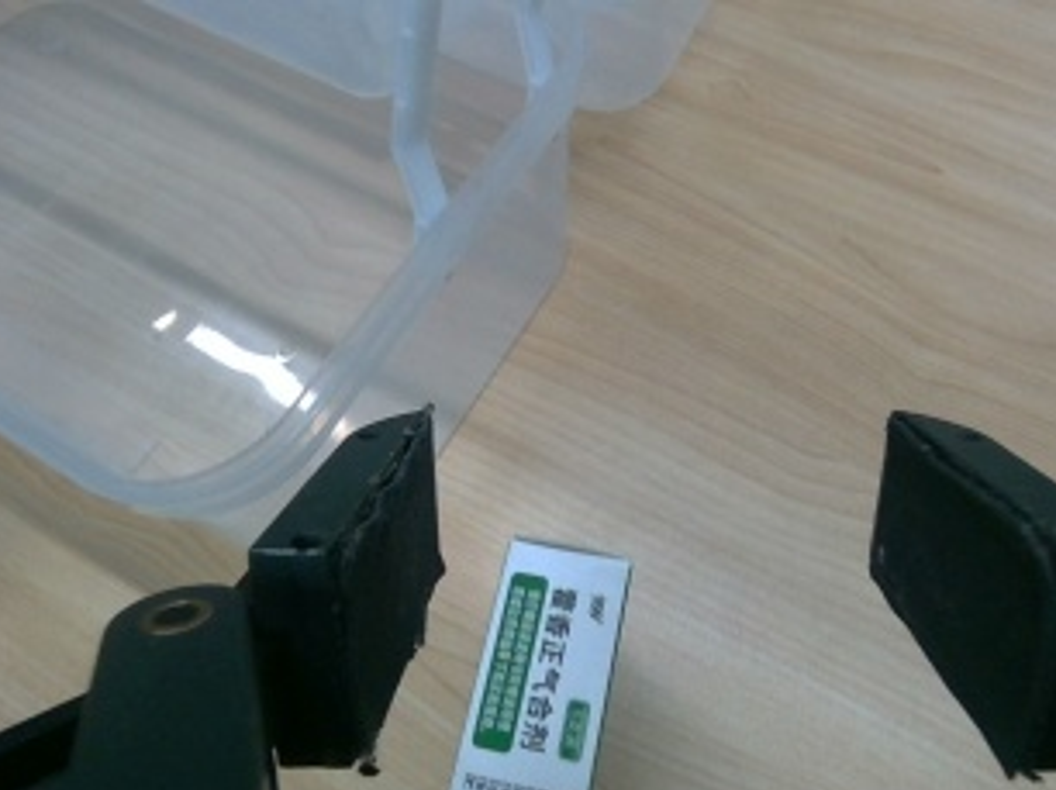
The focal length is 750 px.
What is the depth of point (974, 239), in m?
0.317
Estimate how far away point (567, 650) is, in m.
0.153
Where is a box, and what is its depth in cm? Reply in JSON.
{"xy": [540, 698], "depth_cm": 14.9}
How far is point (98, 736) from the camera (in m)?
0.053
